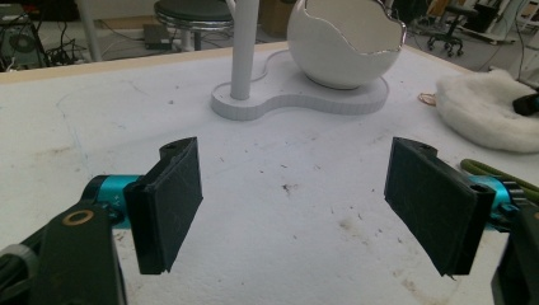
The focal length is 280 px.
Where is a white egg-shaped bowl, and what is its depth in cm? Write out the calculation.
Position in the image: (333, 62)
Opposite edges: (289, 44), (402, 44)
Span in pixels = 402 - 289 = 113 px
True span ≈ 13.0 cm
Distance from the camera = focal length × true span / span in pixels = 280 × 13.0 / 113 = 32.2 cm
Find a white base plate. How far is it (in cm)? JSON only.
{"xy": [284, 89], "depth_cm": 31.6}
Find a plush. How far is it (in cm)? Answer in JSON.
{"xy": [476, 95], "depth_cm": 35.3}
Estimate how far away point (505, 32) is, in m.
3.13
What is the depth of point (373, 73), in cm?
30.4
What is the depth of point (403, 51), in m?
0.60
